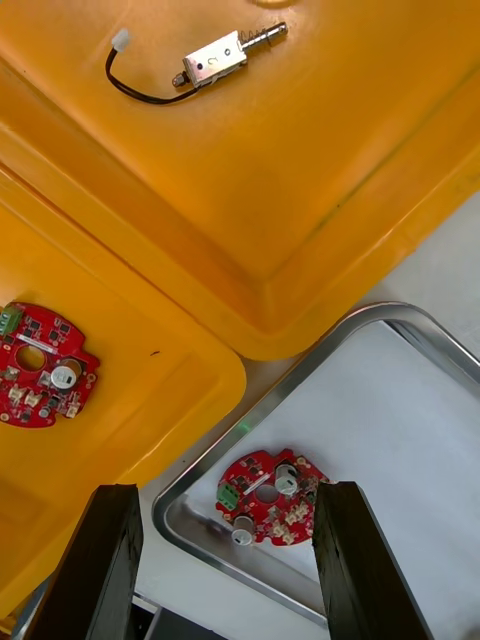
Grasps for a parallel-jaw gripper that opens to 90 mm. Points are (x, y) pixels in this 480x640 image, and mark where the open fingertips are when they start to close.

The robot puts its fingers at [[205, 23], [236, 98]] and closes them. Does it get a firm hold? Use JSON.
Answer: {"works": true}

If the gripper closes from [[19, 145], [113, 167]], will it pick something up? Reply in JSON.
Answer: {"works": false, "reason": "misses"}

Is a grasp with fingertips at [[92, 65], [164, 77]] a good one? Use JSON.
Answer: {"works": true}

